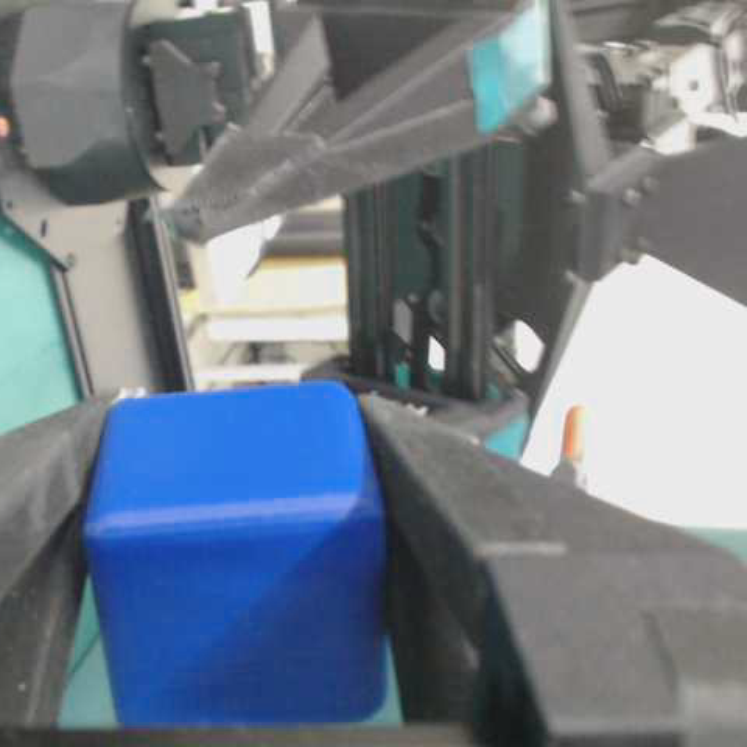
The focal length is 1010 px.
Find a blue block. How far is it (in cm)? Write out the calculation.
Pixel: (235, 547)
Edge pixels: (88, 558), (383, 551)
Apparent size = sqrt((383 - 88)^2 + (558 - 551)^2) = 295 px
Real size ≈ 3.9 cm
Depth = focal length * real size / apparent size = 1010 * 3.9 / 295 = 13.4 cm
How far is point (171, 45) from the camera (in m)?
0.57
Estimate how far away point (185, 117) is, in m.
0.58
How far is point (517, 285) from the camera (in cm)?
27.3
